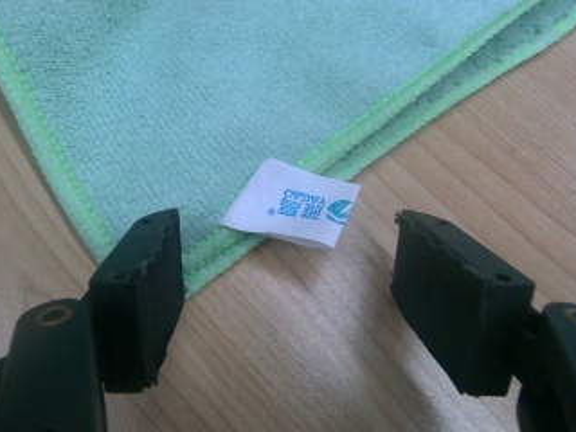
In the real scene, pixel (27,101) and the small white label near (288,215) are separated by 92 mm, point to point.
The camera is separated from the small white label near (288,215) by 100 mm.
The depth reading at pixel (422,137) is 132 mm.
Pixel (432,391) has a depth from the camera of 101 mm.
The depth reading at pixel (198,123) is 121 mm.
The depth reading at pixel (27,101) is 118 mm.
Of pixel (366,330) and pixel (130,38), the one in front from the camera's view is pixel (366,330).
